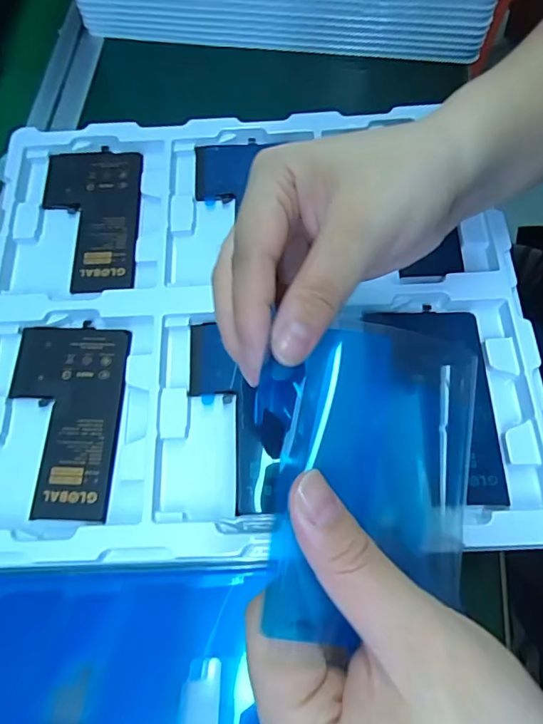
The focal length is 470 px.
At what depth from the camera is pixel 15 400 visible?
27.1 centimetres

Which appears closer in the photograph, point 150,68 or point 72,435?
point 72,435

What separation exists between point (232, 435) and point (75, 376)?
0.10m

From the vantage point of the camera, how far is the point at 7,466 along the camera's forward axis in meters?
0.26

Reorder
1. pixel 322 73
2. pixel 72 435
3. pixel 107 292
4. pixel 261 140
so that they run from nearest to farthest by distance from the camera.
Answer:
pixel 72 435 → pixel 107 292 → pixel 261 140 → pixel 322 73

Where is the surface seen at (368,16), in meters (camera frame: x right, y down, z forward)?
(0.072, -0.256, 0.352)

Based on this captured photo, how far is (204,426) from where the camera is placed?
10.44 inches

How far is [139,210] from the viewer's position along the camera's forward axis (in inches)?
12.33

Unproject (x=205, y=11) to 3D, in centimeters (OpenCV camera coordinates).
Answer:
(-5.1, -27.3, 36.8)

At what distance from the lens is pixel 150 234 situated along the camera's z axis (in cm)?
30.5

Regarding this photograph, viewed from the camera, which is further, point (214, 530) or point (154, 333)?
point (154, 333)

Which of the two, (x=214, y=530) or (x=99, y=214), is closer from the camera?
(x=214, y=530)

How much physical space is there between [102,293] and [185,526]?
0.15m

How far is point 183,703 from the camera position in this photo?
0.690 ft

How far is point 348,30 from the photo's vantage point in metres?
0.36

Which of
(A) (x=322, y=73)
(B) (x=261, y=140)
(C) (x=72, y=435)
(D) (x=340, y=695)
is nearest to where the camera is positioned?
(D) (x=340, y=695)

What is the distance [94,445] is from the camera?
25.9cm

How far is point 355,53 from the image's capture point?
37.8 cm

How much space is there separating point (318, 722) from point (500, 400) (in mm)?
198

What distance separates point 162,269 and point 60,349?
0.08 meters

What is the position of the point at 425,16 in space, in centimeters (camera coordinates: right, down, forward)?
(11.2, -25.1, 34.4)

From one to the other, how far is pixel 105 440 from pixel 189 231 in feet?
0.46

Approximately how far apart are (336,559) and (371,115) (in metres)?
0.29
